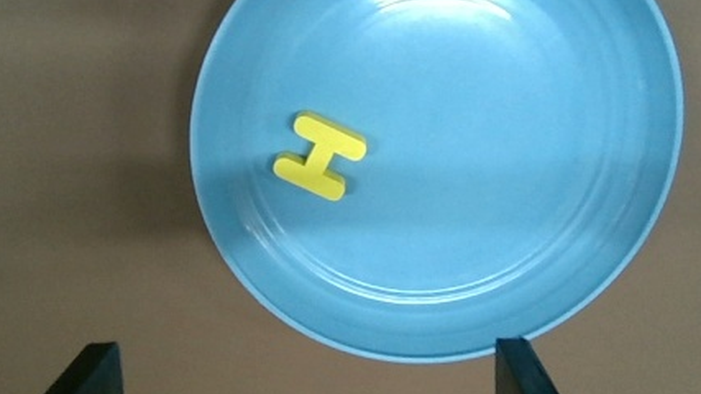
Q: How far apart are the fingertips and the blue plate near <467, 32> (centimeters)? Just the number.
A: 14.7
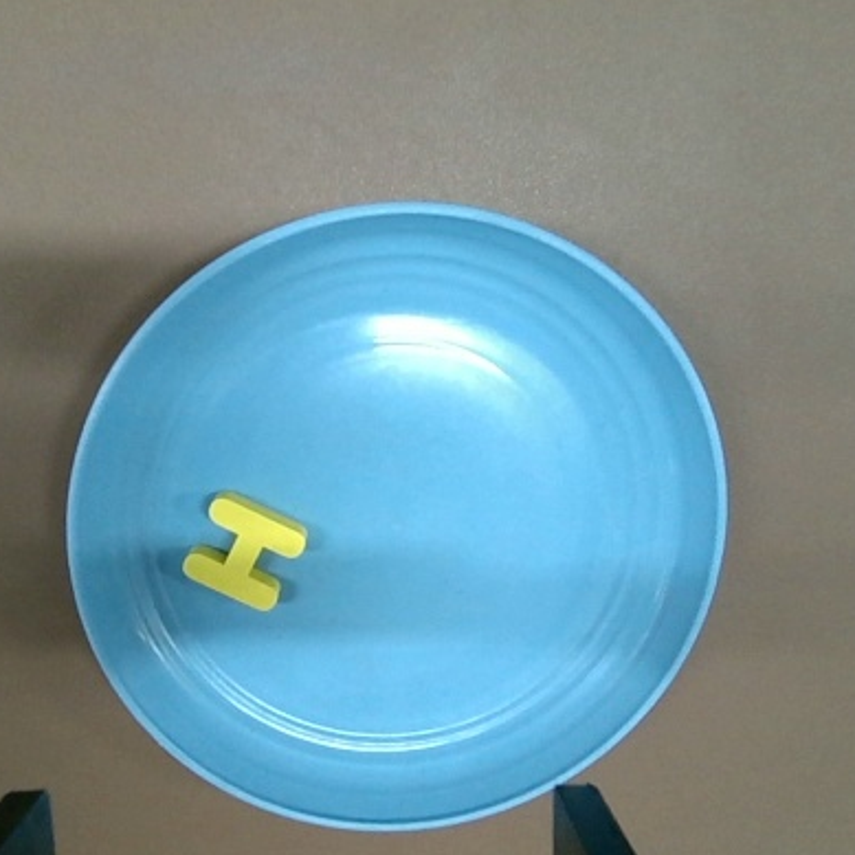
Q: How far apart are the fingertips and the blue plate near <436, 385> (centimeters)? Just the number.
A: 13.8
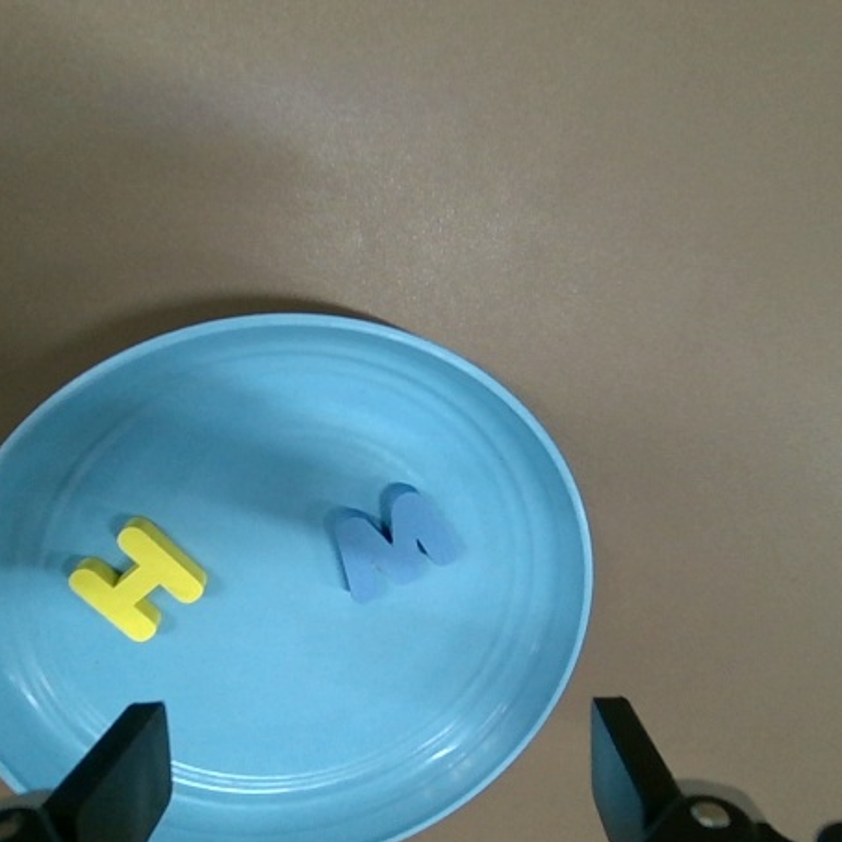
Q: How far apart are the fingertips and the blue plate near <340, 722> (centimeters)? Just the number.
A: 10.6
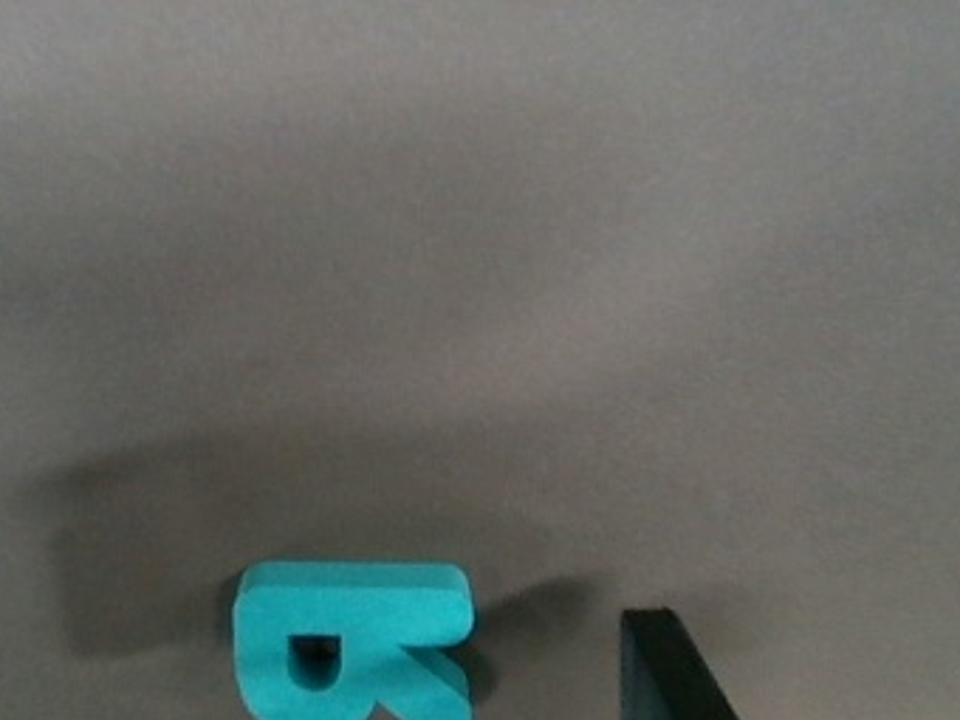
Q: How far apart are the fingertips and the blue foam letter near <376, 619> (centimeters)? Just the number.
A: 1.5
